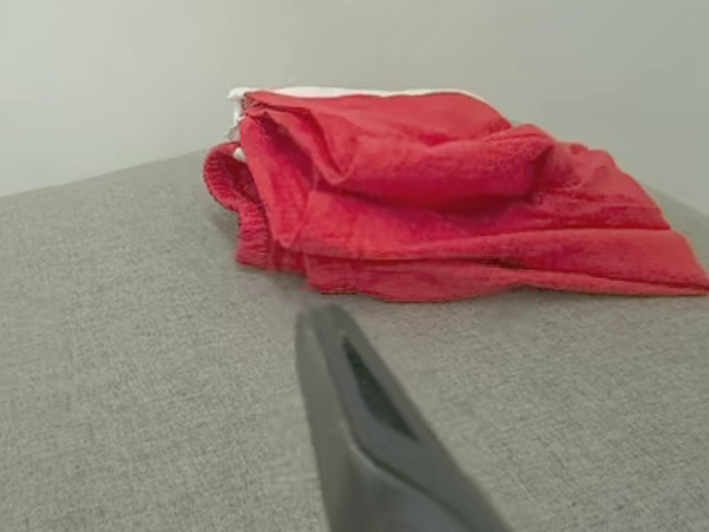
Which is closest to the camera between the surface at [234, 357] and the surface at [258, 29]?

The surface at [234, 357]

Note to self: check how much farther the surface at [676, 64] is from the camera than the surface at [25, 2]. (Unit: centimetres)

23.6 centimetres

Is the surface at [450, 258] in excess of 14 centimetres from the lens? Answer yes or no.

Yes

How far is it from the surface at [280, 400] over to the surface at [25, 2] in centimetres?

40.5 centimetres

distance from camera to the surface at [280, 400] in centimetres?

27.1 centimetres

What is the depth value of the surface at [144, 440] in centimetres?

25.2 centimetres

